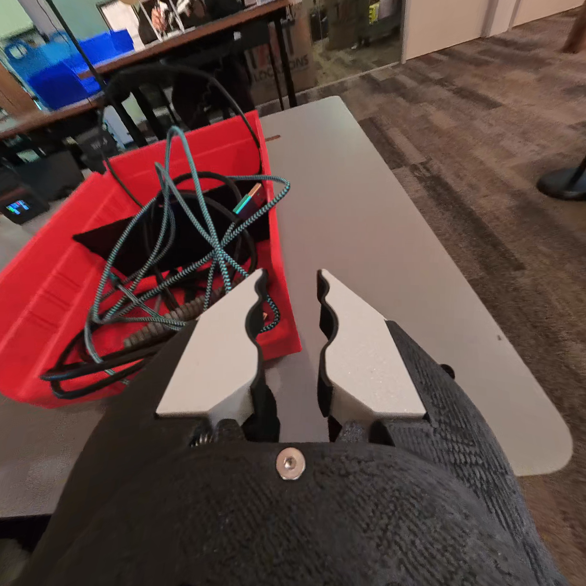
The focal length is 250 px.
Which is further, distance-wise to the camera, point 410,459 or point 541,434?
point 541,434

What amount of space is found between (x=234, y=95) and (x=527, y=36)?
10.923 ft

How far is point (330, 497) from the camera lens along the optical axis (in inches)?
1.79

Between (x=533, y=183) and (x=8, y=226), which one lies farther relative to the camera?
(x=533, y=183)

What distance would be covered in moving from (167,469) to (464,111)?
8.932 ft

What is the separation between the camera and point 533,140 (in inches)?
58.39

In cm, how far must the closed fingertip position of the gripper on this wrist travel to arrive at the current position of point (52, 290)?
21.5

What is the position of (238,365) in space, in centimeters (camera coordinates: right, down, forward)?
(-1.7, 2.3, 7.7)

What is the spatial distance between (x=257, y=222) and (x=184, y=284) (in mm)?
104

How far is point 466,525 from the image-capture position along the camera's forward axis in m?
0.042

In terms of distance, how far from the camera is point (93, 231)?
9.49 inches

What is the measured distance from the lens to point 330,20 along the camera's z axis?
349.6 cm

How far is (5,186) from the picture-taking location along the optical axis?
534mm

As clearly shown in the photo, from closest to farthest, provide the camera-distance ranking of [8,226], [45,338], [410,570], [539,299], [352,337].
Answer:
1. [410,570]
2. [352,337]
3. [45,338]
4. [8,226]
5. [539,299]

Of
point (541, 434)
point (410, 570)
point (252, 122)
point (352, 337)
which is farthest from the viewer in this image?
point (252, 122)

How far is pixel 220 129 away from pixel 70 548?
0.370m

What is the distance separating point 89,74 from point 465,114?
2.491m

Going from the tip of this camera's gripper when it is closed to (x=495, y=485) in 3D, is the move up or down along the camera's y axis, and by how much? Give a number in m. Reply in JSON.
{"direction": "down", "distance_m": 0.053}

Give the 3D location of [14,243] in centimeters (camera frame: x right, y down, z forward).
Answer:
(-54.9, -9.8, 48.4)

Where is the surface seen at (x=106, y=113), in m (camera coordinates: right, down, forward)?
(-1.884, -1.804, 2.478)

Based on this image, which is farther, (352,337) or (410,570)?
(352,337)

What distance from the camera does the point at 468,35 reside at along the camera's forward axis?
2.952 meters

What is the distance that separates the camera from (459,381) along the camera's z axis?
6.46 inches

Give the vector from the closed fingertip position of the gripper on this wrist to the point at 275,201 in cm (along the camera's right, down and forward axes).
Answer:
(-1.1, -4.8, 1.3)

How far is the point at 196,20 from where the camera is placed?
1474 mm

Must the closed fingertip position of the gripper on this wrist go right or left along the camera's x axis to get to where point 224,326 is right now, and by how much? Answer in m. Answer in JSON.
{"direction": "left", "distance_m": 0.025}

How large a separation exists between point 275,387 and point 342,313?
0.117 meters
